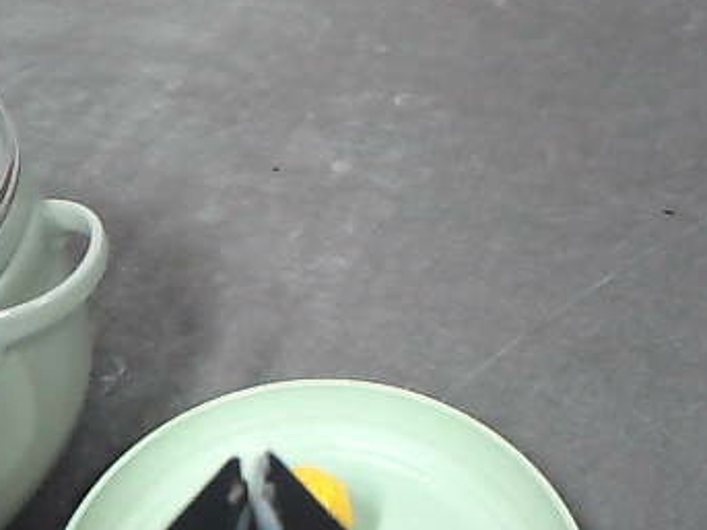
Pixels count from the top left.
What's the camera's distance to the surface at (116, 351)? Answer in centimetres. 46.3
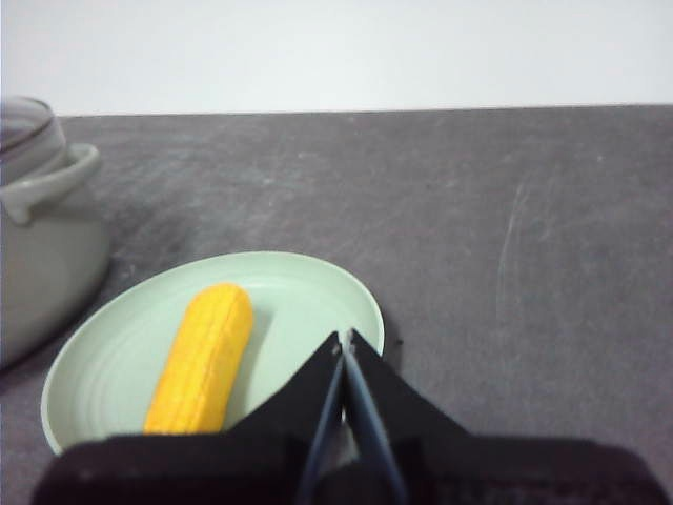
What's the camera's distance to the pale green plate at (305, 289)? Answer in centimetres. 35.5
